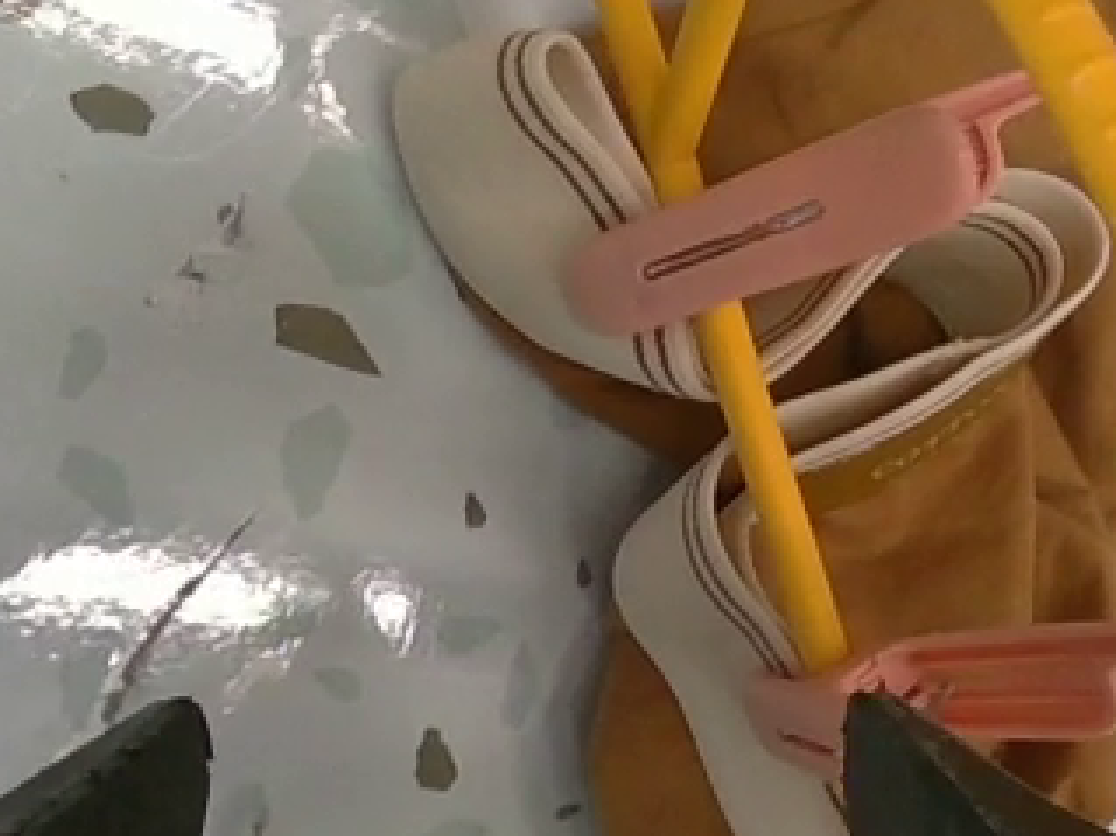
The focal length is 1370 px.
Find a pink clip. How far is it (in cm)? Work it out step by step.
Pixel: (1051, 676)
Edge pixels: (1007, 629), (1020, 737)
Apparent span = √((1020 - 1007)² + (737 - 629)²) = 109 px
True span ≈ 1.5 cm
Depth = focal length × true span / apparent span = 1370 × 1.5 / 109 = 18.9 cm
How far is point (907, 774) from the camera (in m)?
0.123
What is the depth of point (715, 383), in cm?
19.0
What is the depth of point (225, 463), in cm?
19.8
